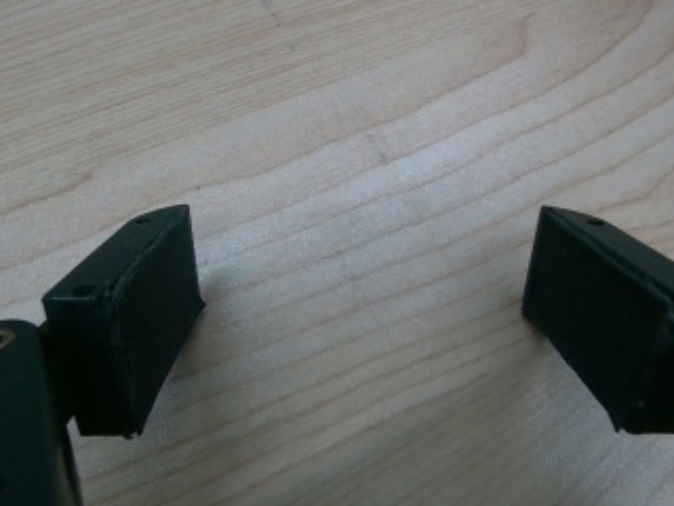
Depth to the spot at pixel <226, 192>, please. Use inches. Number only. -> 4.8
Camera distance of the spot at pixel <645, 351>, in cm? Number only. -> 7.1
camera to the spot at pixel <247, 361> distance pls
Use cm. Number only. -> 10.5
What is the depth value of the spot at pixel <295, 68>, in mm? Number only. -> 139
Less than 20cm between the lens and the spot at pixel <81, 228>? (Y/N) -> Y
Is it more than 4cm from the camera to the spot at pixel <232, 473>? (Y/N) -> Y
